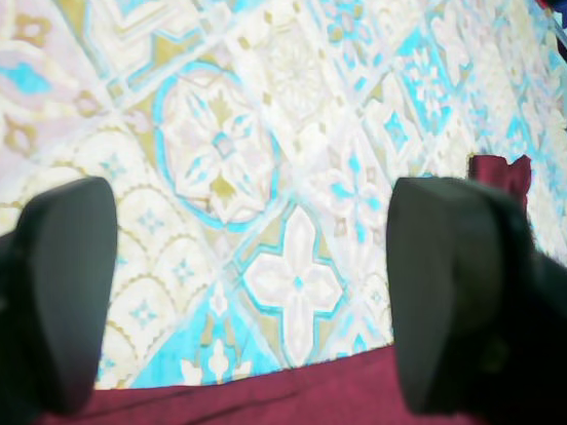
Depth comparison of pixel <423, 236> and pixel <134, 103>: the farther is pixel <134, 103>.
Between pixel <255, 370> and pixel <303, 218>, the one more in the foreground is pixel <255, 370>.
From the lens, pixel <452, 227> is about 8.0 centimeters away.
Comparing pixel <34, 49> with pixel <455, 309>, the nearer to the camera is pixel <455, 309>.
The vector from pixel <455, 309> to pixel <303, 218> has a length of 25.1 centimeters.
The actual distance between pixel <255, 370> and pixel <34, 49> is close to 17.4 centimeters.
